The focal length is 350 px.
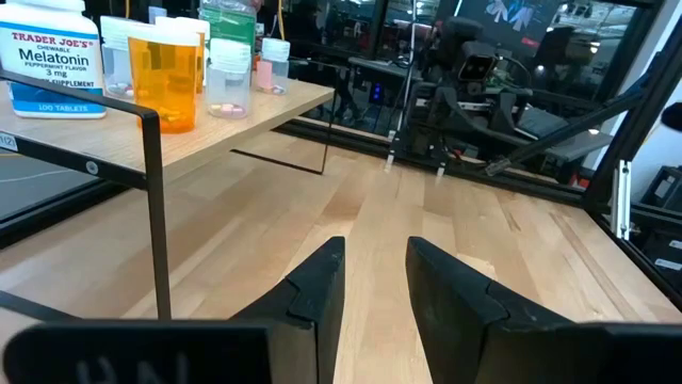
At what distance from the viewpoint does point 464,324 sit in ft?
0.211

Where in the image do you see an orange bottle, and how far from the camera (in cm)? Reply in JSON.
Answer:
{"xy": [163, 79], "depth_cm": 24.9}

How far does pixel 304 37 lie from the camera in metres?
2.067

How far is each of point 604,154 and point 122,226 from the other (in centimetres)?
78.2

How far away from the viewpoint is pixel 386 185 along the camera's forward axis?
624 millimetres

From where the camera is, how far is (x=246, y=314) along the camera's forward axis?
0.062 m

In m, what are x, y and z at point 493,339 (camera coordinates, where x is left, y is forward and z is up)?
(-0.024, 0.054, -0.023)

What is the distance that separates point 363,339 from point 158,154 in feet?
0.694

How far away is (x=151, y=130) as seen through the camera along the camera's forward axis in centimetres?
19.8

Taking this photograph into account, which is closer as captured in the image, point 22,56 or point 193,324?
point 193,324

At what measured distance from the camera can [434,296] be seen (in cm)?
7.9

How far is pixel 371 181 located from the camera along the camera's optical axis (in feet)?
2.057

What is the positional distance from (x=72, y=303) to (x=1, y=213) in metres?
0.158

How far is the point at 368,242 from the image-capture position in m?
0.435

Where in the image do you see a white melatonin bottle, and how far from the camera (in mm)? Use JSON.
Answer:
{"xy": [48, 58], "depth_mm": 231}

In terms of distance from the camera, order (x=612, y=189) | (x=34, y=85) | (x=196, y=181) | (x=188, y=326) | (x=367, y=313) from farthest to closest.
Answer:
(x=612, y=189), (x=196, y=181), (x=367, y=313), (x=34, y=85), (x=188, y=326)

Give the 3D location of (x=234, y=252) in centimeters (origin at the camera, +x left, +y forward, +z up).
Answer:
(11.5, 36.5, -6.0)

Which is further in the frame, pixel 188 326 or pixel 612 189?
pixel 612 189

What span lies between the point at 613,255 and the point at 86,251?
695 mm
